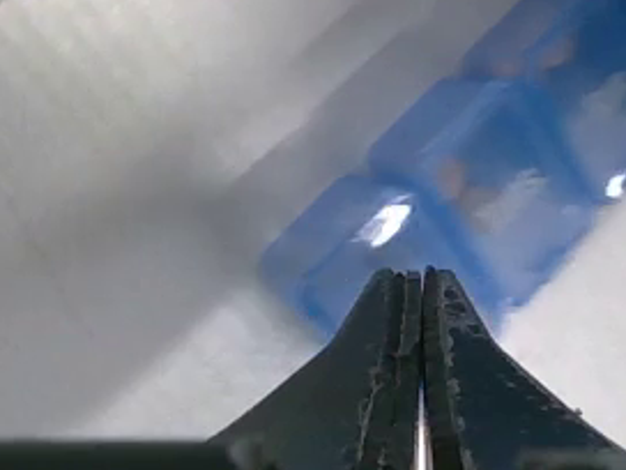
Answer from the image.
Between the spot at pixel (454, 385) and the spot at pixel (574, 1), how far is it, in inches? 4.0
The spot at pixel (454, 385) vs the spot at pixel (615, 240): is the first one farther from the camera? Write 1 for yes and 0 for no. 0
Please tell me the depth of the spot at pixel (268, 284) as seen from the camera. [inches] 6.7
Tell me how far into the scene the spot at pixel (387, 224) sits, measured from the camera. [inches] 6.1
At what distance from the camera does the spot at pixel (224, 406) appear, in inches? 6.8
